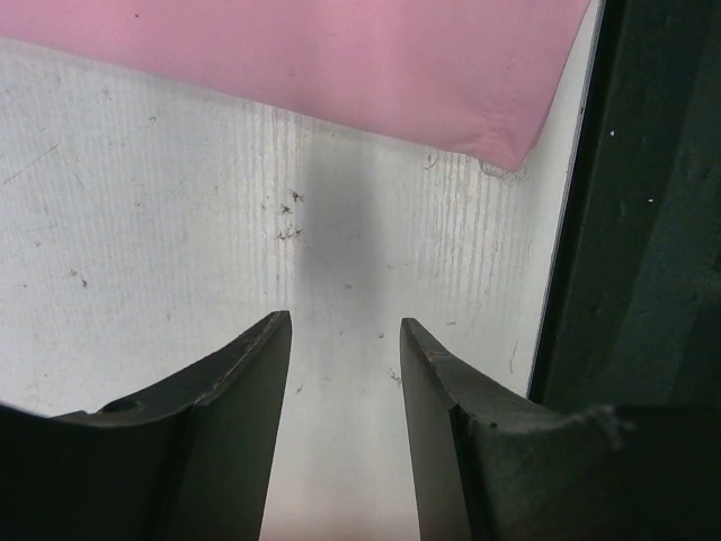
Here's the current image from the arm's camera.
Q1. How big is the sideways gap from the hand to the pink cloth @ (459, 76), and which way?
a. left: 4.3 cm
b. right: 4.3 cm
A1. b

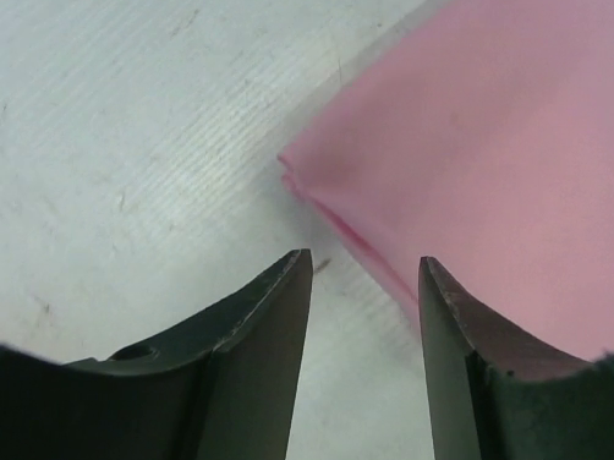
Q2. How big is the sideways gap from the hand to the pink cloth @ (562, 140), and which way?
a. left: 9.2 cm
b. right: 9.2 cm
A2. b

